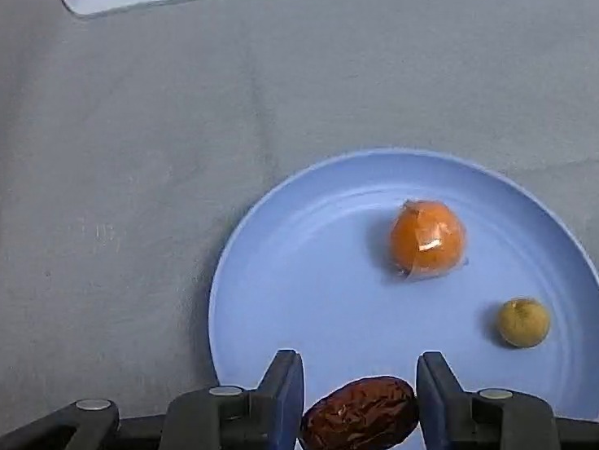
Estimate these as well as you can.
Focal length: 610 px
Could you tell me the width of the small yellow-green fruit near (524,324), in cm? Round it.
Around 3 centimeters.
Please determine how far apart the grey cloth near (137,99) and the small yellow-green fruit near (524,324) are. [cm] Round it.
Around 27 centimeters.
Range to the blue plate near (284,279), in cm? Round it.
Around 30 centimeters.
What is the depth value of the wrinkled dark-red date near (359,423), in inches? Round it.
Around 5 inches.
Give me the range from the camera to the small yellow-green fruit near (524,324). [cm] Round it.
Around 29 centimeters.
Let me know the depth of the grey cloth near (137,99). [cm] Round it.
Around 37 centimeters.
